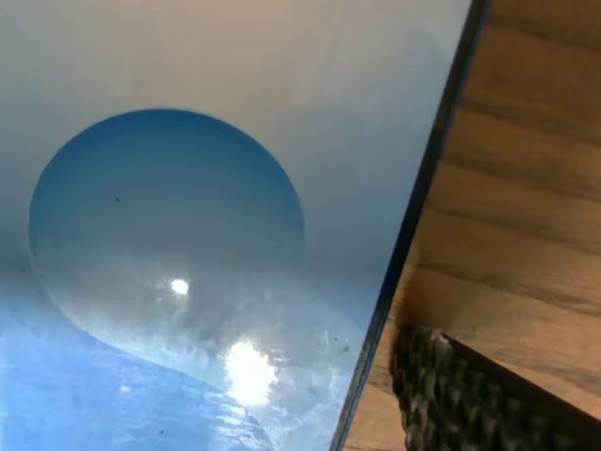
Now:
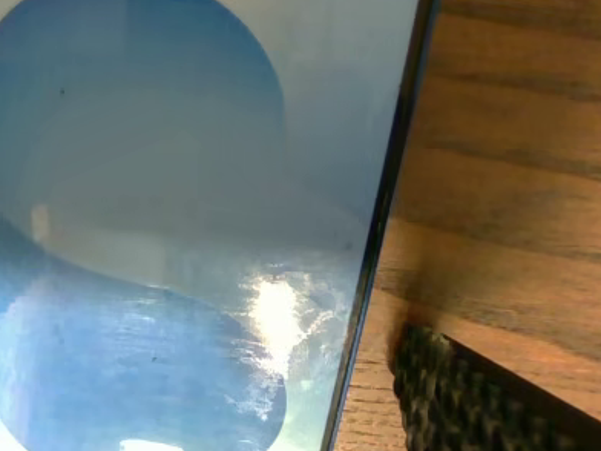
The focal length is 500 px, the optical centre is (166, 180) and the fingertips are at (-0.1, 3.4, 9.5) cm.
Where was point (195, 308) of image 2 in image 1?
[205, 390]
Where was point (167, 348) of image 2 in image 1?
[175, 423]
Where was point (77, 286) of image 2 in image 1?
[101, 359]
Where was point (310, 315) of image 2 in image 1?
[307, 405]
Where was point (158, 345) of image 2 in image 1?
[167, 420]
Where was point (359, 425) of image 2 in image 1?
out of view
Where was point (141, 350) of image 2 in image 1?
[151, 423]
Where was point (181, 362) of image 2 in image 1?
[186, 437]
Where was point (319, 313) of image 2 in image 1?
[315, 404]
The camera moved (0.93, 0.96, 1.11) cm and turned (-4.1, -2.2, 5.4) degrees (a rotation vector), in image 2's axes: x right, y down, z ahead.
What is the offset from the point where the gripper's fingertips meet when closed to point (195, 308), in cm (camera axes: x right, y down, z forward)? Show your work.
In image 1: (205, 390)
Lens distortion: small
Without the rotation = (205, 390) rotated by (4.1, 2.2, -5.4) degrees = (241, 345)
Shift in x = 241 - 195 = 46 px
Pixels from centre = 241 - 166 = 75 px
Depth = (focal length * move right - pixels from centre * move ahead) / shift = (500 * 0.93 - 75 * 1.11) / 46 = (465 - 83.25) / 46 = 381.75 / 46 = 8.3 cm
Right of the camera = (x - centre x) * depth / focal length = (195 - 166) * 8.3 / 500 = 0.5 cm
Down from the camera = (y - centre y) * depth / focal length = (308 - 180) * 8.3 / 500 = 2.1 cm
Offset = (right, down, depth) - fingertips = (0.5, 2.1, 8.3) - (-0.1, 3.4, 9.5) = (0.6, -1.3, -1.2) cm
Between the fingers? maybe
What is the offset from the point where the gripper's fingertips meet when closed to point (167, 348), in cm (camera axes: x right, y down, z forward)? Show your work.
In image 1: (175, 423)
Lens distortion: small
Without the rotation = (175, 423) rotated by (4.1, 2.2, -5.4) degrees = (214, 378)
Shift in x = 214 - 167 = 47 px
Pixels from centre = 214 - 166 = 48 px
Depth = (focal length * move right - pixels from centre * move ahead) / shift = (500 * 0.93 - 48 * 1.11) / 47 = (465 - 53.28) / 47 = 411.72 / 47 = 8.8 cm
Right of the camera = (x - centre x) * depth / focal length = (167 - 166) * 8.8 / 500 = 0.0 cm
Down from the camera = (y - centre y) * depth / focal length = (348 - 180) * 8.8 / 500 = 3.0 cm
Offset = (right, down, depth) - fingertips = (0.0, 3.0, 8.8) - (-0.1, 3.4, 9.5) = (0.1, -0.4, -0.7) cm
Between the fingers? yes
